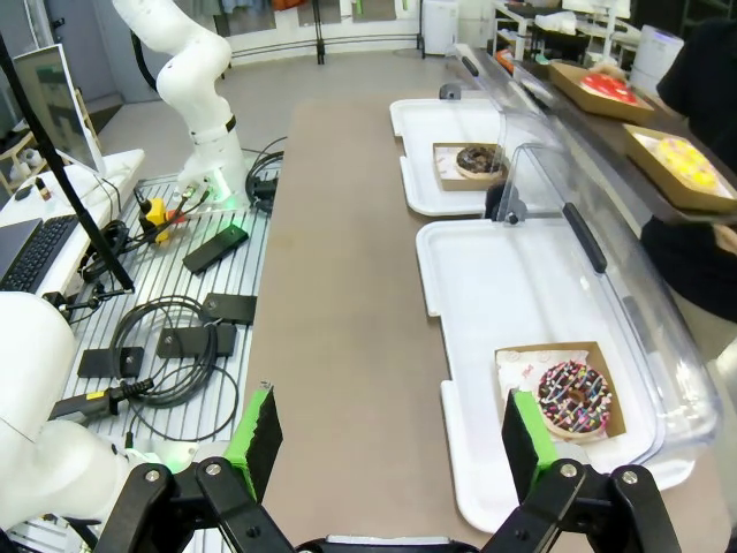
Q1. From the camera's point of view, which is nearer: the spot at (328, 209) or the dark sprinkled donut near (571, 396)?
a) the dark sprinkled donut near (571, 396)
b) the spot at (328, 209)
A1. a

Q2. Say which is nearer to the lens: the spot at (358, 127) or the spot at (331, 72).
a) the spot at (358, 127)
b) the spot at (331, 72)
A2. a

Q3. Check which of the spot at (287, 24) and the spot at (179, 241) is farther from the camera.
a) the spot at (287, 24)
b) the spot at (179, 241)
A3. a

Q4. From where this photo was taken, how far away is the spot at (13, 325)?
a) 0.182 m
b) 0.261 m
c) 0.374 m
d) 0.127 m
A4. b

